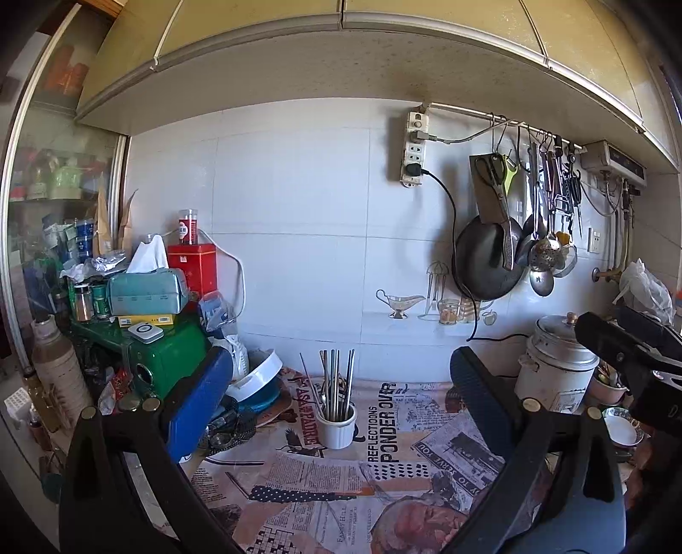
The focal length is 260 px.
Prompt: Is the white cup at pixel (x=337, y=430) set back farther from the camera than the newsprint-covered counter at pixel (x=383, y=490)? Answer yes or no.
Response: yes

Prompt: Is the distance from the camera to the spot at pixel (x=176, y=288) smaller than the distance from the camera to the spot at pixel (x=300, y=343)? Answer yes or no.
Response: yes

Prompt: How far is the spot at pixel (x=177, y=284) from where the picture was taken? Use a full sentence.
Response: From the lens, the spot at pixel (x=177, y=284) is about 0.533 m away.

